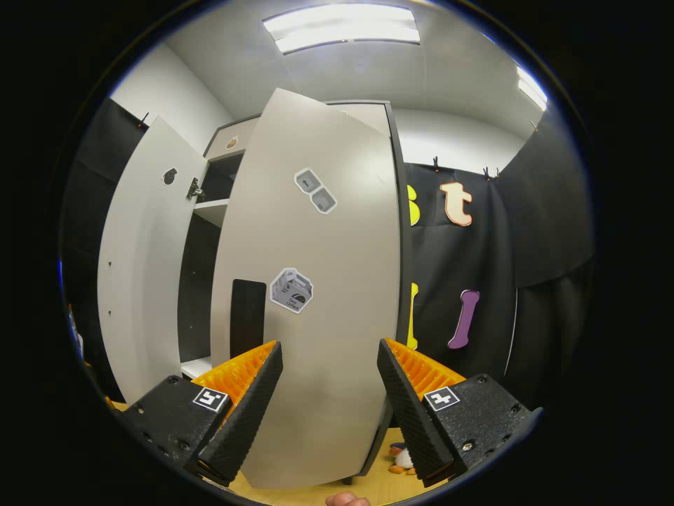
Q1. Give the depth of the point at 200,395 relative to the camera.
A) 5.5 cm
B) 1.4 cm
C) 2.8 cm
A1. A

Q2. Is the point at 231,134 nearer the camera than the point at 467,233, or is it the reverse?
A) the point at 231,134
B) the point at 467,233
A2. A

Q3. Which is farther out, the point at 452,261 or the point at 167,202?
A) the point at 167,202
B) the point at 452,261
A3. B

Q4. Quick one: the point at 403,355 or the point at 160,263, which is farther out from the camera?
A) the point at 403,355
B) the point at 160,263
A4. B

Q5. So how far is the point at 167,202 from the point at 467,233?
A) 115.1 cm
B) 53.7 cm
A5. A

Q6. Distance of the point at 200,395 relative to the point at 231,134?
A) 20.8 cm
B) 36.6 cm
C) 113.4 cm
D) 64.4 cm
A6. D

